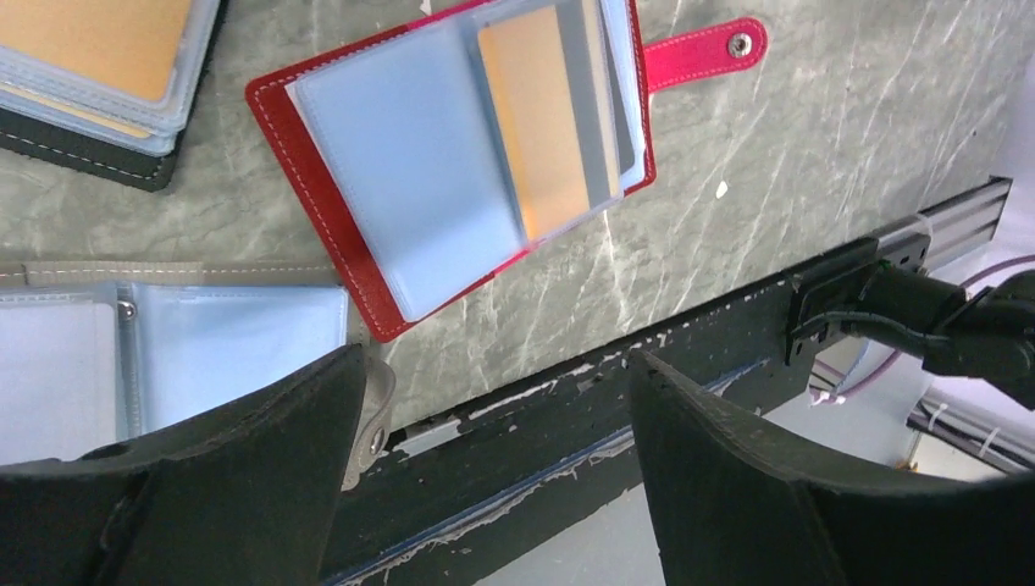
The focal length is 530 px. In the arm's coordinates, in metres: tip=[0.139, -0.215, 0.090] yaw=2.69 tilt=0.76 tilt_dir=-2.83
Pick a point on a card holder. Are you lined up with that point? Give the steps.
Card holder: pixel (403, 208)
Going straight down, the gripper lands at: (400, 286)
Error right in the picture ≈ 0.003 m
Error up in the picture ≈ 0.029 m
Picture right, in the arm's axes = (cos(yaw), sin(yaw)) = (cos(2.69), sin(2.69)) = (-0.900, 0.436)
Picture up, in the arm's axes = (-sin(yaw), cos(yaw)) = (-0.436, -0.900)
Move = error right × picture right + error up × picture up = 0.003 × (-0.900, 0.436) + 0.029 × (-0.436, -0.900) = (-0.015, -0.025) m
Goal = tip + move = (0.139, -0.215) + (-0.015, -0.025) = (0.124, -0.240) m
Distance to move = √((-0.015)² + (-0.025)²) = 0.029 m
Lined up (within 0.02 m)? 0.029 ≥ 0.02, so no
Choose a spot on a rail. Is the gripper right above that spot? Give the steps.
Rail: pixel (684, 342)
Going straight down, the gripper lands at: (400, 286)
Error right in the picture ≈ 0.191 m
Error up in the picture ≈ -0.082 m
Picture right, in the arm's axes = (cos(yaw), sin(yaw)) = (cos(2.69), sin(2.69)) = (-0.900, 0.436)
Picture up, in the arm's axes = (-sin(yaw), cos(yaw)) = (-0.436, -0.900)
Move = error right × picture right + error up × picture up = 0.191 × (-0.900, 0.436) + (-0.082) × (-0.436, -0.900) = (-0.136, 0.157) m
Goal = tip + move = (0.139, -0.215) + (-0.136, 0.157) = (0.003, -0.058) m
Distance to move = √((-0.136)² + 0.157²) = 0.208 m
Lined up (within 0.02 m)? 0.208 ≥ 0.02, so no
